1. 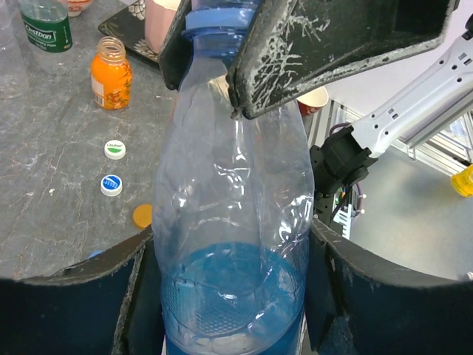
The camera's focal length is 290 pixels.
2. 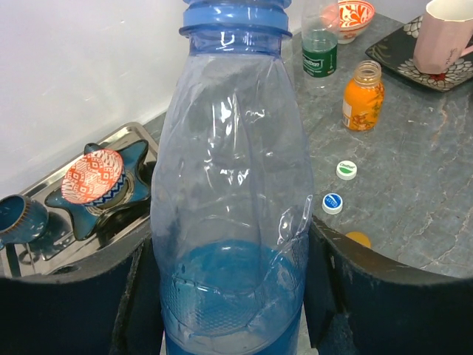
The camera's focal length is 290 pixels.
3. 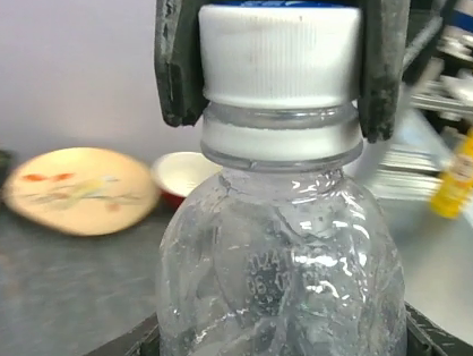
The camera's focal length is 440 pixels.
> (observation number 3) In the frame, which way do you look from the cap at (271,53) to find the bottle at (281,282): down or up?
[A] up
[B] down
B
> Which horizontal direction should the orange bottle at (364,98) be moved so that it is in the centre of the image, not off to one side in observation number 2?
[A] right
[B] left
B
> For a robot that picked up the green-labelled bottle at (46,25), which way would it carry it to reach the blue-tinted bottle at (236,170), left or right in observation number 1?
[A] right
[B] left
A
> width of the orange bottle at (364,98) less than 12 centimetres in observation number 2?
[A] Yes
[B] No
A
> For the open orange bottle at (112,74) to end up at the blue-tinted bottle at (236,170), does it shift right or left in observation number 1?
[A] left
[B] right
B
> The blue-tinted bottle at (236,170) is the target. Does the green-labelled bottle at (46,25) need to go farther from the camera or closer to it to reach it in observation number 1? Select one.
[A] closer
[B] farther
A
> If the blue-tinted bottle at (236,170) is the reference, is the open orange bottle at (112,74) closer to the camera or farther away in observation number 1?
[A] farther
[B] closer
A
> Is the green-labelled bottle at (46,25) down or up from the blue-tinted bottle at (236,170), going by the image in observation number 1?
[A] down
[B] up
B
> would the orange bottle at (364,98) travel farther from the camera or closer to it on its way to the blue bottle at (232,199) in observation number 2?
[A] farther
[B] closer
B
